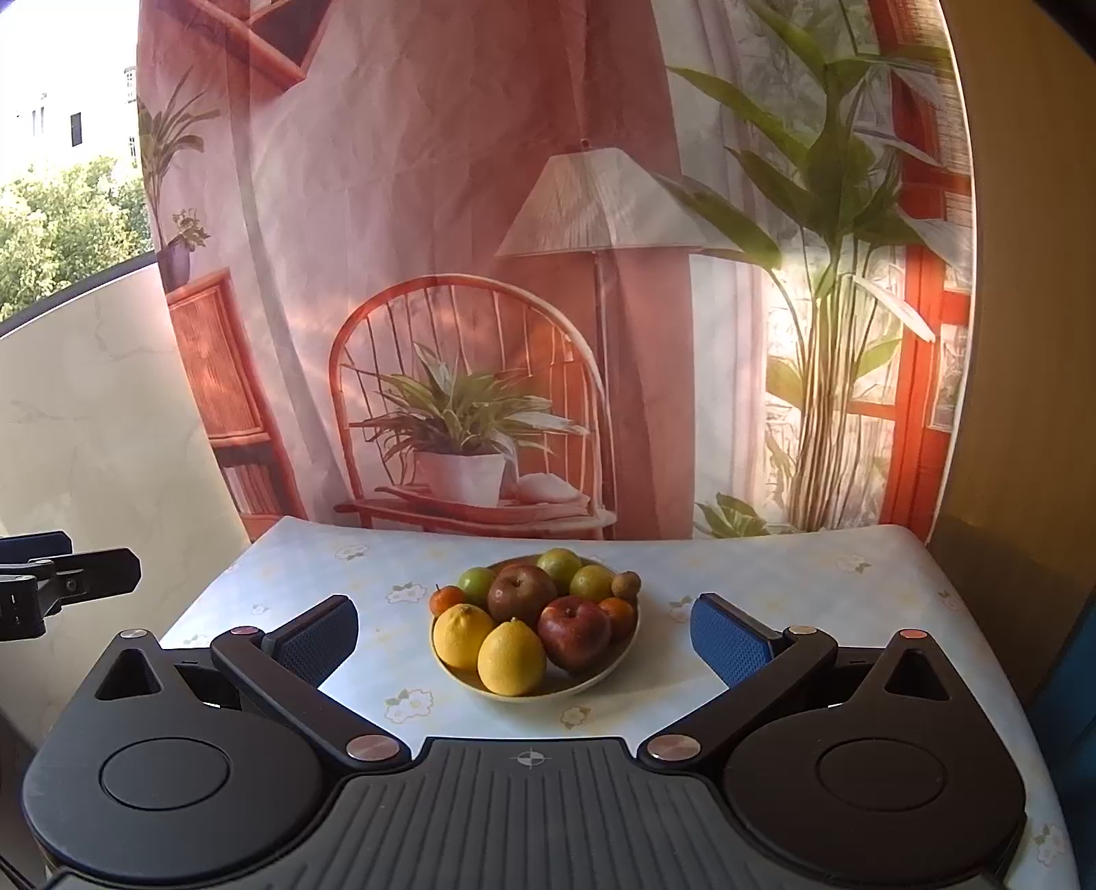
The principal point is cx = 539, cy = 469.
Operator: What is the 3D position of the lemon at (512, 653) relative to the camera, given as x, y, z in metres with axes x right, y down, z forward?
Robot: (-0.009, 0.135, 0.383)
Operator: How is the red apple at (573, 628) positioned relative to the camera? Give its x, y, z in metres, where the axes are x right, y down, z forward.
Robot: (0.039, 0.120, 0.398)
